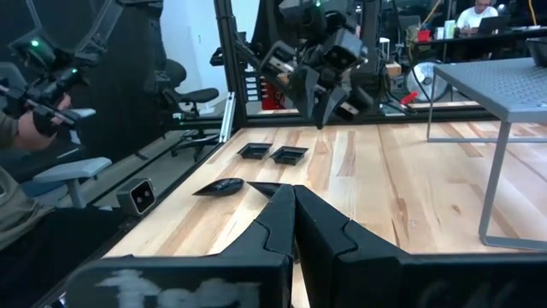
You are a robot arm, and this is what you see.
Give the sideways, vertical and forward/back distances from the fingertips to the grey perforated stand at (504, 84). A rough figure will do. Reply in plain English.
27 cm to the right, 2 cm up and 24 cm forward in the gripper frame.

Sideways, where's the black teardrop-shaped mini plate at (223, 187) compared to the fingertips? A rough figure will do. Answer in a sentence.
I'd say 9 cm to the left.

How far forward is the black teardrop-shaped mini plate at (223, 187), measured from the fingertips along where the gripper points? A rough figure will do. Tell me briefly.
Approximately 32 cm.

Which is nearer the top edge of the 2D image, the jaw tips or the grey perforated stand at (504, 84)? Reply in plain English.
The grey perforated stand at (504, 84) is nearer the top of the 2D image than the jaw tips.

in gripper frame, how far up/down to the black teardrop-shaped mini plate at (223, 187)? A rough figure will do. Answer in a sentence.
For the arm to point straight at the black teardrop-shaped mini plate at (223, 187), its up/down shift in the gripper's frame is 16 cm down.

